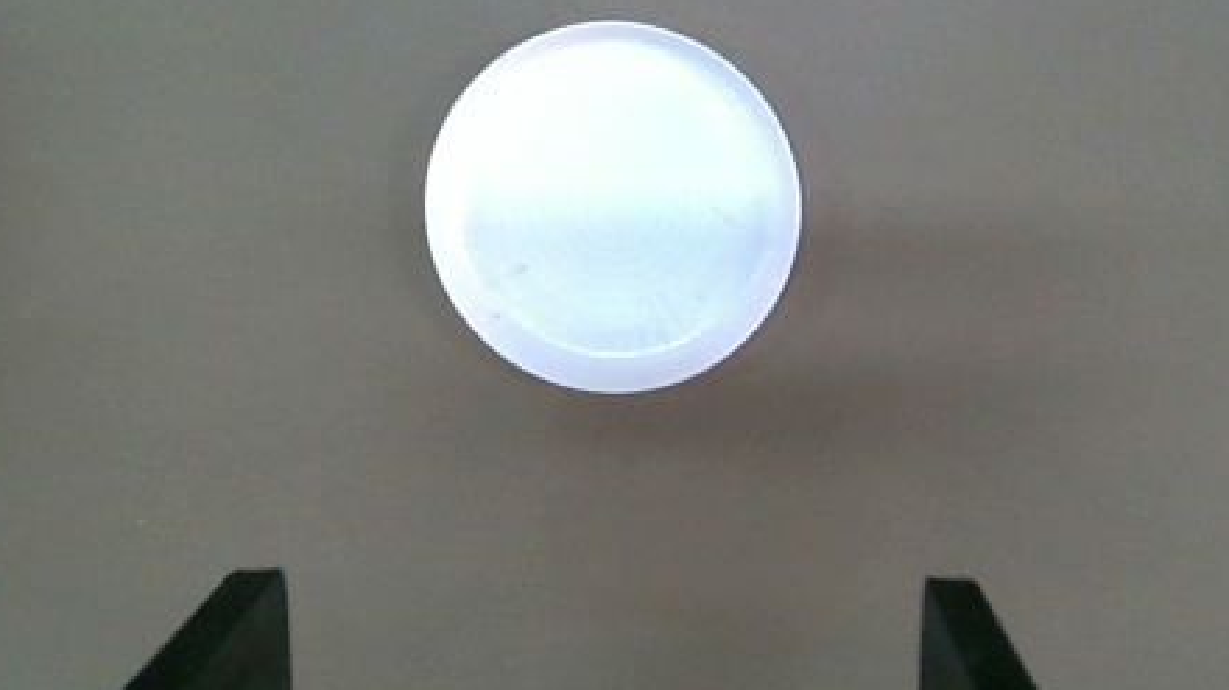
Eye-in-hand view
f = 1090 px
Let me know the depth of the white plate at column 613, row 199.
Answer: roughly 53.8 centimeters
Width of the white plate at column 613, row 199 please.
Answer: roughly 18.2 centimeters
